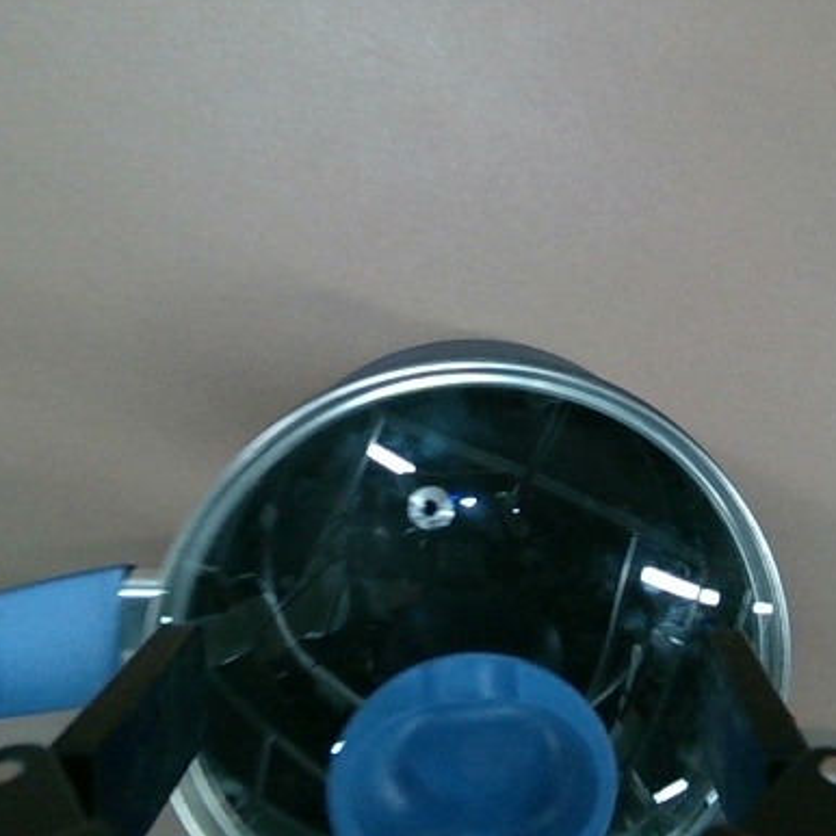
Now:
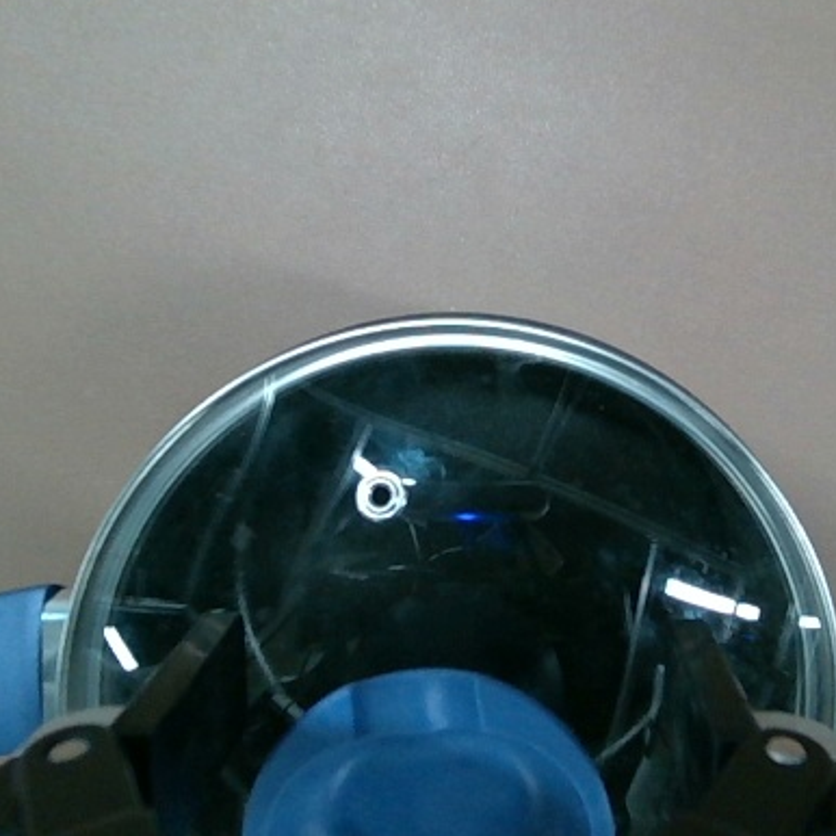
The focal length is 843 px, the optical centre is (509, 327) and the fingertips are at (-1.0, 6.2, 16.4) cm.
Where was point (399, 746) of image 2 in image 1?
[453, 711]
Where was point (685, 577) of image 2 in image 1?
[659, 566]
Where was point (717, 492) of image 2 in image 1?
[692, 500]
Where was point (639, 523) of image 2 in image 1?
[622, 519]
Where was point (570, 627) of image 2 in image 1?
[567, 608]
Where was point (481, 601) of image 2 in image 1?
[492, 582]
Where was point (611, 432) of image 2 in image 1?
[608, 449]
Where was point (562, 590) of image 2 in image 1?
[559, 576]
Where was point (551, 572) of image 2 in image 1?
[550, 562]
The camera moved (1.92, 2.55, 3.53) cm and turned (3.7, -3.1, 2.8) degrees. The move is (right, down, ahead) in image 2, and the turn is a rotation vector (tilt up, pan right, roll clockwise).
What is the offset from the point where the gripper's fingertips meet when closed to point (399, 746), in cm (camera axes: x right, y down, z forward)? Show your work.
Match in image 1: (453, 711)
Lens distortion: small
With the camera's turn undone = (453, 711) rotated by (-3.7, 3.1, -2.8) degrees = (518, 779)
Parallax in x = 518 - 399 = 119 px
Pixels from centre = 518 - 509 = 9 px
Depth = (focal length * move right - pixels from centre * move ahead) / parallax = (843 * 1.92 - 9 * 3.53) / 119 = (1618.56 - 31.77) / 119 = 1586.79 / 119 = 13.3 cm
Right of the camera = (x - centre x) * depth / focal length = (399 - 509) * 13.3 / 843 = -1.7 cm
Down from the camera = (y - centre y) * depth / focal length = (746 - 327) * 13.3 / 843 = 6.6 cm
Offset = (right, down, depth) - fingertips = (-1.7, 6.6, 13.3) - (-1.0, 6.2, 16.4) = (-0.7, 0.4, -3.1) cm
Is that point where the fingertips would close? maybe
